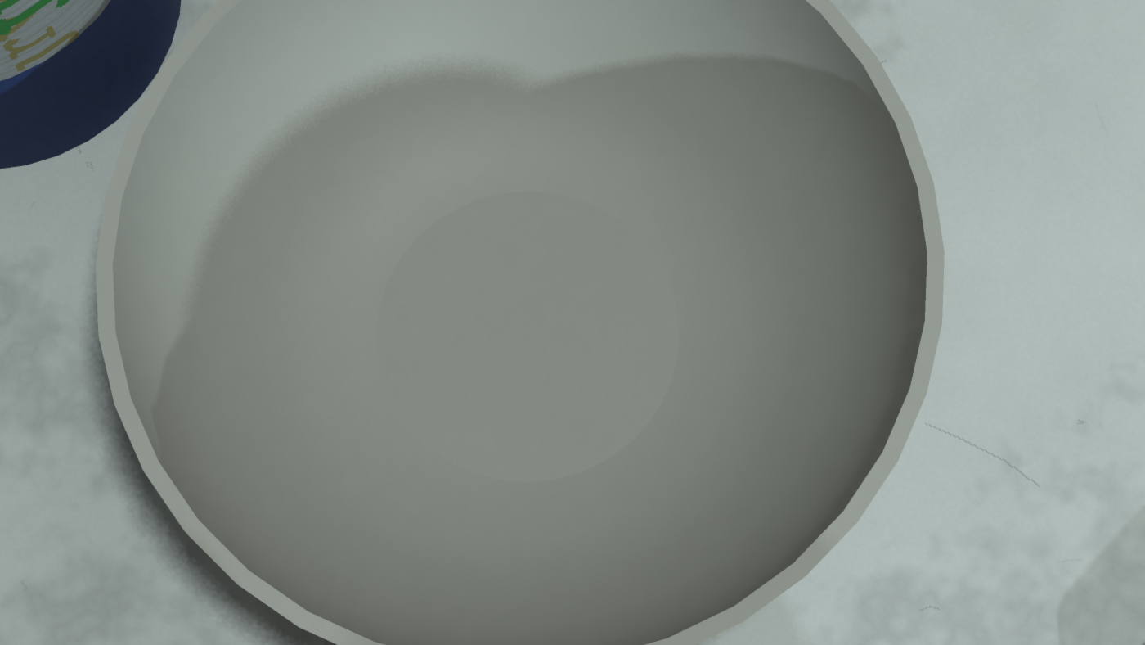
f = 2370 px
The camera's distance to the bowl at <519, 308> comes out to 0.459 metres.
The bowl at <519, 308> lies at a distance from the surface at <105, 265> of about 0.084 metres.
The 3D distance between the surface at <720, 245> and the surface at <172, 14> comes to 0.120 metres.
